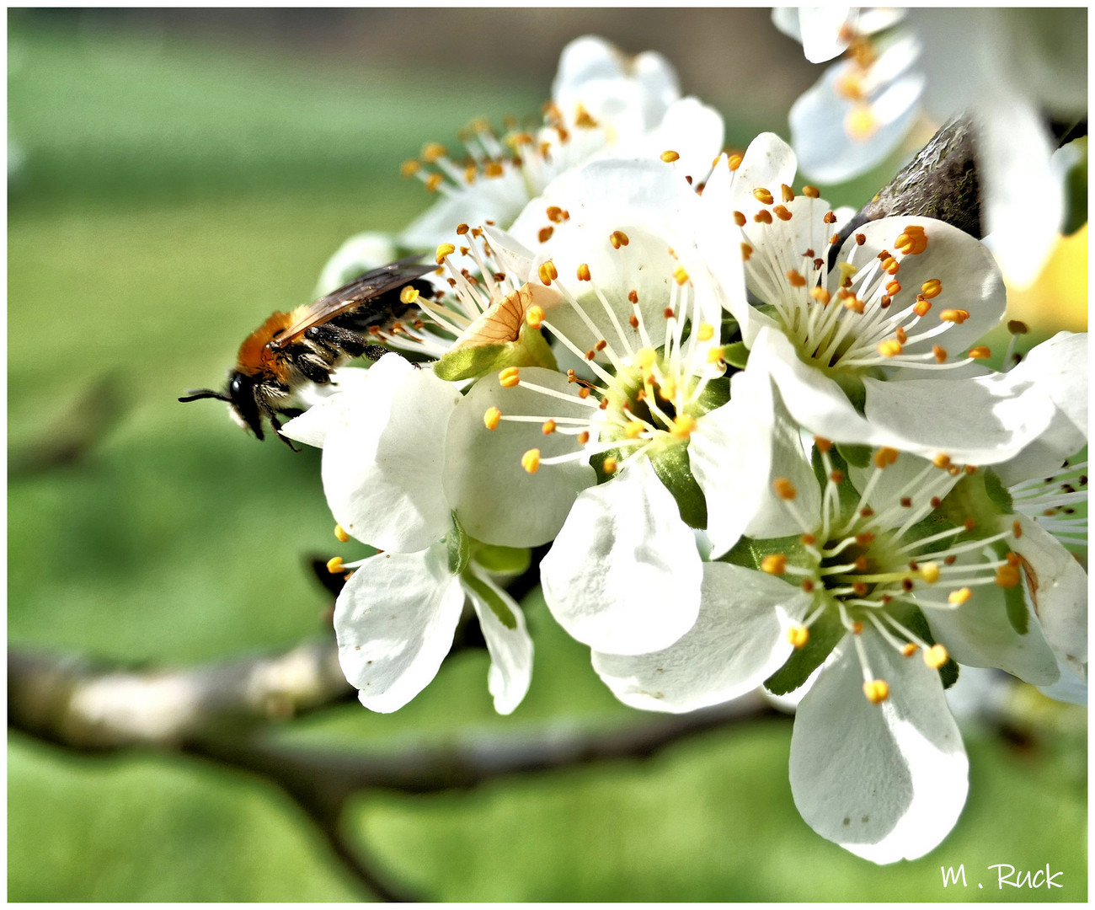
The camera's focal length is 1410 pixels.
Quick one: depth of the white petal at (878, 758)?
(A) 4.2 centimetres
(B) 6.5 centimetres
B
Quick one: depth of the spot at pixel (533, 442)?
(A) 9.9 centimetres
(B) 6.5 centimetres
B
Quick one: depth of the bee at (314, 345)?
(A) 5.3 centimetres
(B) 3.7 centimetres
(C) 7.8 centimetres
C
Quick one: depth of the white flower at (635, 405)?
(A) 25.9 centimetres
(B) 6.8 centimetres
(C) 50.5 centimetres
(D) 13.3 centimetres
B
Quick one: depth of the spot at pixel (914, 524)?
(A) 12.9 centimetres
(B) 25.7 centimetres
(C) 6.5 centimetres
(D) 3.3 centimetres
C
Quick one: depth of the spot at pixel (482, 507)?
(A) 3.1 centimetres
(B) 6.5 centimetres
B
